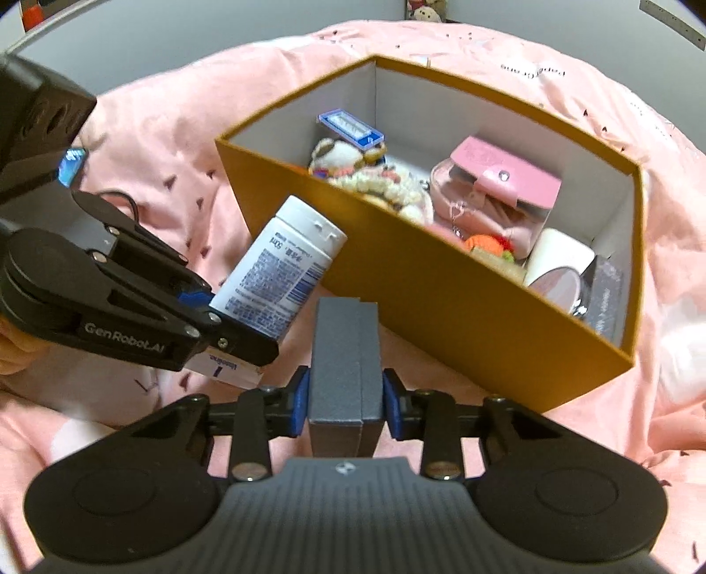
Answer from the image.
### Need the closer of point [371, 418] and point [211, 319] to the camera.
point [371, 418]

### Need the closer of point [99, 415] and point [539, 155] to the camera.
point [99, 415]

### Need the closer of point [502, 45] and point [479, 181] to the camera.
point [479, 181]

